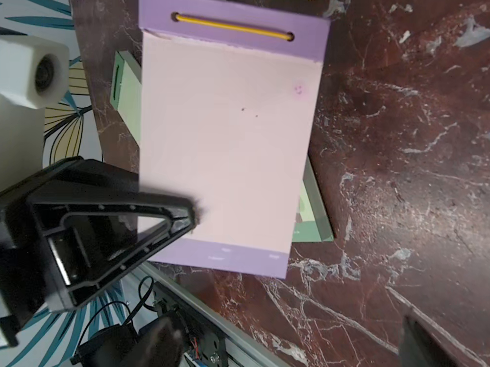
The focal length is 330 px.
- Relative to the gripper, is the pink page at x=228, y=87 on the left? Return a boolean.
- true
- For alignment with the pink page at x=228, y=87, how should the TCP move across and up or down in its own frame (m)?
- 0.030 m left, 0.038 m up
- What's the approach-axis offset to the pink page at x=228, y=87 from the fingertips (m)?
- approx. 0.101 m
